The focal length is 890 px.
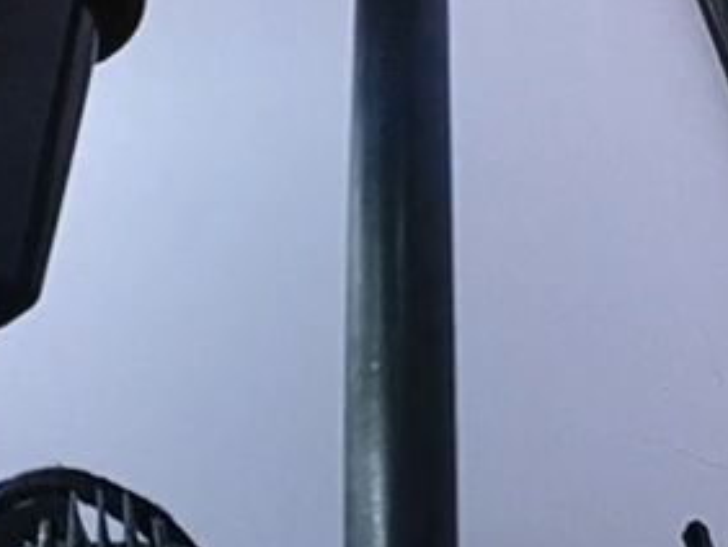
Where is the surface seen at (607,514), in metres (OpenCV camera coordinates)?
(0.198, 0.194, 0.681)

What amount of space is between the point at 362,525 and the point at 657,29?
0.72 metres

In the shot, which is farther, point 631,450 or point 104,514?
point 631,450

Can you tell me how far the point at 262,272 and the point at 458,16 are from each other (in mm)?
254

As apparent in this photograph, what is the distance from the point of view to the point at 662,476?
69.0 cm

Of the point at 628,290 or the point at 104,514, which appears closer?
the point at 104,514

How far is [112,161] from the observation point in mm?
632

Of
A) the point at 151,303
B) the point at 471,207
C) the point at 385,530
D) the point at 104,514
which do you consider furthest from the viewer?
the point at 471,207

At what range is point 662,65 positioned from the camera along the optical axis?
2.330ft

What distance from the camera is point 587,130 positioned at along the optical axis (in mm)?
695

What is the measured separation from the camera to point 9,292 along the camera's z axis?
2.98 inches

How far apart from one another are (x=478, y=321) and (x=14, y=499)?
48.5 cm

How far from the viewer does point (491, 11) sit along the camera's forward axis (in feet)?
2.25

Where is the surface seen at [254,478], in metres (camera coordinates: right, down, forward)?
(-0.082, 0.150, 0.637)

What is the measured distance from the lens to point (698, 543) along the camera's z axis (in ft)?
1.54

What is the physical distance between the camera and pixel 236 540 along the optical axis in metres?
0.63

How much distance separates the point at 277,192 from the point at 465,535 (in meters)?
0.30

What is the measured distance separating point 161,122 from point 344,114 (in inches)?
5.38

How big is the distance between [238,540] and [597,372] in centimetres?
31.0

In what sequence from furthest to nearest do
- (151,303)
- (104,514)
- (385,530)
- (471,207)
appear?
1. (471,207)
2. (151,303)
3. (104,514)
4. (385,530)

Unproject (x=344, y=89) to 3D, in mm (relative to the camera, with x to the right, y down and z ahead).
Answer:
(-15, -140, 663)

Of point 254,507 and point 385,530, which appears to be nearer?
point 385,530

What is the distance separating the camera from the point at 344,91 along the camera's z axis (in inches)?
26.09
